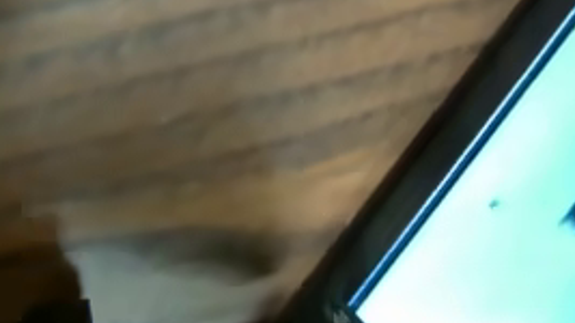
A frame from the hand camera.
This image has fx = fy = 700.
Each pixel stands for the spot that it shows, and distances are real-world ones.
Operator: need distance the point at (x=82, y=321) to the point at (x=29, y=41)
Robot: 4.0 centimetres
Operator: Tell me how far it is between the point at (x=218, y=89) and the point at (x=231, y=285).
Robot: 3.2 centimetres
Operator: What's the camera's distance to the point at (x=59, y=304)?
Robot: 8.8 centimetres
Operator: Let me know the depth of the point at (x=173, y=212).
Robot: 9.4 centimetres
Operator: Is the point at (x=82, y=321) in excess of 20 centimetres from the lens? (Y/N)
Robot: N
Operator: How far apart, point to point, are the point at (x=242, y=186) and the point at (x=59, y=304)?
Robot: 2.9 centimetres
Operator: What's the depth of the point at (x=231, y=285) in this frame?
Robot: 10.5 centimetres
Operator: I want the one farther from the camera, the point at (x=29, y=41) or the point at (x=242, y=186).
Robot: The point at (x=242, y=186)
